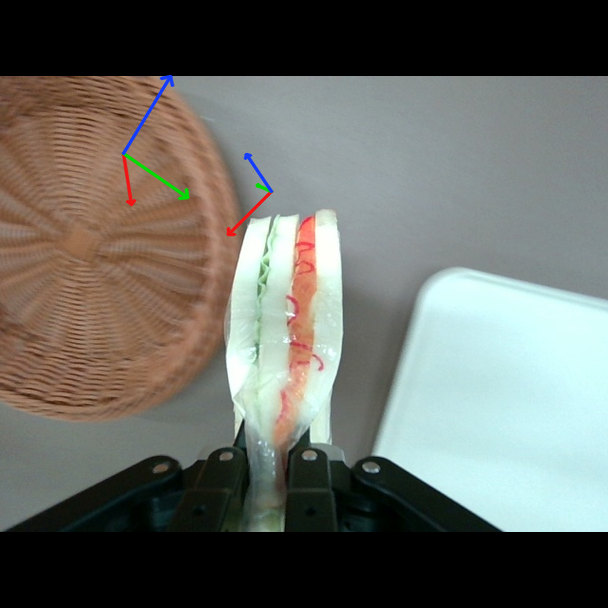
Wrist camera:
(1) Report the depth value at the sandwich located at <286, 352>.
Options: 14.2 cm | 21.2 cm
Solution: 14.2 cm
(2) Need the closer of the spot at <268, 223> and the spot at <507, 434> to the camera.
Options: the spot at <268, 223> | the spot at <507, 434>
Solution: the spot at <268, 223>
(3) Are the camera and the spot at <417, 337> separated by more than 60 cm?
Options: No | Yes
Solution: No
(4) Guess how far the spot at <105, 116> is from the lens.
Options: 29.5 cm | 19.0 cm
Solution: 29.5 cm
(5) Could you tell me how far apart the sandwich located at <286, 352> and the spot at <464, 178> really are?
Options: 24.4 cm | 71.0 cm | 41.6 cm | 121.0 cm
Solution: 24.4 cm
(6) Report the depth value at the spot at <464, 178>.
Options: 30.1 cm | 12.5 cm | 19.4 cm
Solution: 30.1 cm
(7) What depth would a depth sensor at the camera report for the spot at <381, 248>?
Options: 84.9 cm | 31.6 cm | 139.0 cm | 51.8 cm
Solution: 31.6 cm
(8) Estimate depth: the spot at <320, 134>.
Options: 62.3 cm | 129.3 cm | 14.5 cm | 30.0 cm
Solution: 30.0 cm
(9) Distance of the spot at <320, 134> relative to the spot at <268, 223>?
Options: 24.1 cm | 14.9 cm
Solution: 14.9 cm
